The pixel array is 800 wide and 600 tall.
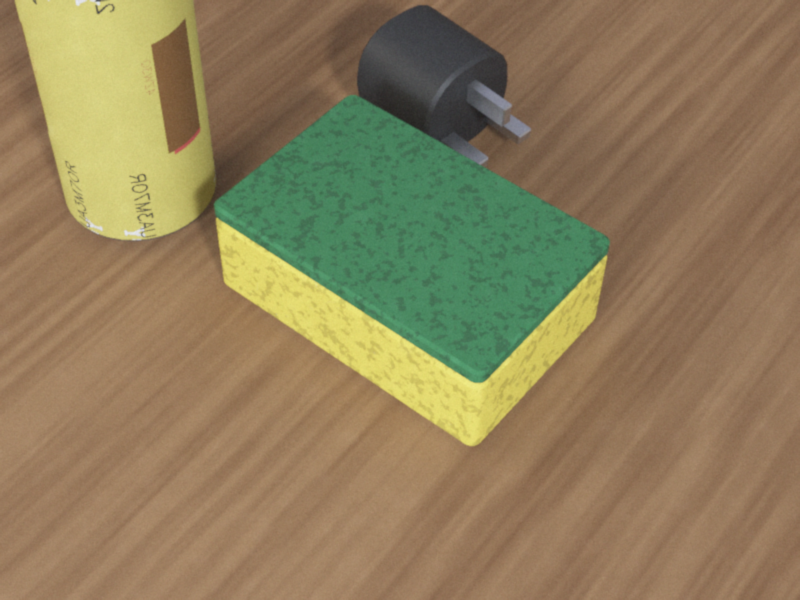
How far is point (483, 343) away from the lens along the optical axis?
39.2cm

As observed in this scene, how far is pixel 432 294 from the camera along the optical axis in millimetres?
404

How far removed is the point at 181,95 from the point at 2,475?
0.425 ft

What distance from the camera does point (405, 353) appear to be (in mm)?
404

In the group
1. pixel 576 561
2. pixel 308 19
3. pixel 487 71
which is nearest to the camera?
pixel 576 561

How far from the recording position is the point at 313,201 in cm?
42.8

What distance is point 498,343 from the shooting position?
39.2cm

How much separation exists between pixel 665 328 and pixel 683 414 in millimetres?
35

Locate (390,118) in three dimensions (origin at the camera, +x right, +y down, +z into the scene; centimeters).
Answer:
(-0.3, -6.1, 45.3)

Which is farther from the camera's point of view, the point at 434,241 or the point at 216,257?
the point at 216,257

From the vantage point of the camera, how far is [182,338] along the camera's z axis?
442mm

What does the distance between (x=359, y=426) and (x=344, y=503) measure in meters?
0.028

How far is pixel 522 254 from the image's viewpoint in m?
0.415

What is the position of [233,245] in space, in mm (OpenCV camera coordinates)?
(-53, -17, 433)

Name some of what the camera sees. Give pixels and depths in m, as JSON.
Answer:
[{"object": "charger", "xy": [438, 80], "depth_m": 0.469}]

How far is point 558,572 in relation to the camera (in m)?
0.389

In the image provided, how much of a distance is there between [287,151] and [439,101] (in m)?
0.062

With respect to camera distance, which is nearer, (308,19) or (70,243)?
(70,243)
